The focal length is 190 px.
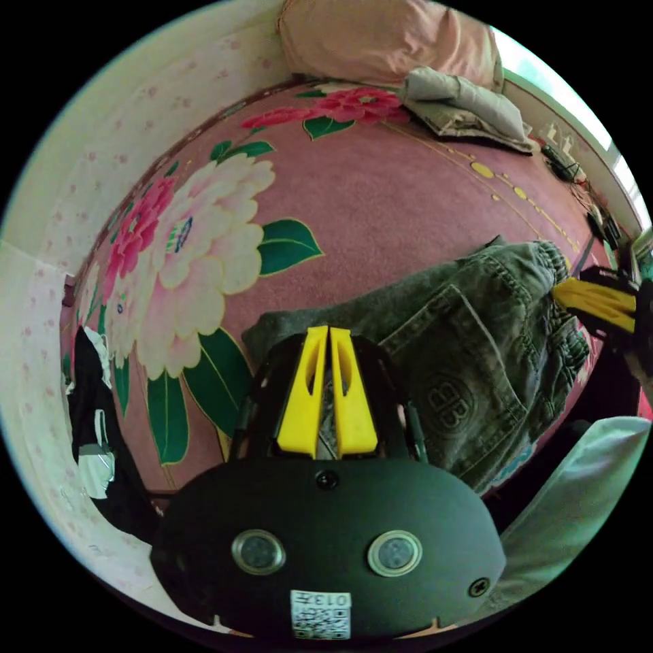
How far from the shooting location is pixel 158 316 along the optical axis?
0.413 meters

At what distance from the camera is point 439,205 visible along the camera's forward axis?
1.099 feet

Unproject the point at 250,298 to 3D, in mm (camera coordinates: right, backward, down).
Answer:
(-158, -364, -70)

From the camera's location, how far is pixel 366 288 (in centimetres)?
32.8

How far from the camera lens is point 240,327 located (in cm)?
35.6

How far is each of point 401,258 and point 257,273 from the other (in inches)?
11.38

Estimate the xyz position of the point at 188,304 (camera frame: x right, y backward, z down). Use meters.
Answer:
(-0.345, -0.394, -0.071)

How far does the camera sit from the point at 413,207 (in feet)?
1.126

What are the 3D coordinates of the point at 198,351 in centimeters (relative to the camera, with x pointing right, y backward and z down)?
(-28.7, -36.5, 4.0)

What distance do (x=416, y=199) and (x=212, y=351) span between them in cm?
56.0

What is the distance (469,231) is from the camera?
313 mm

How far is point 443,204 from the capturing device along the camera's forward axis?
0.333 metres

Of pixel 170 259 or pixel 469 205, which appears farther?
pixel 170 259

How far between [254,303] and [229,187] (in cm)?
45.4

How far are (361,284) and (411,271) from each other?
98 millimetres

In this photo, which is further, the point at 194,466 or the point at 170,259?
the point at 170,259

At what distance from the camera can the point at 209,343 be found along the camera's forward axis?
14.28 inches

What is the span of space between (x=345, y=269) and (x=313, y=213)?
16.6 cm

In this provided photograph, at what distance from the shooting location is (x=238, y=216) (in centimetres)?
41.9

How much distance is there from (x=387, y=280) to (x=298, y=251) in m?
0.184
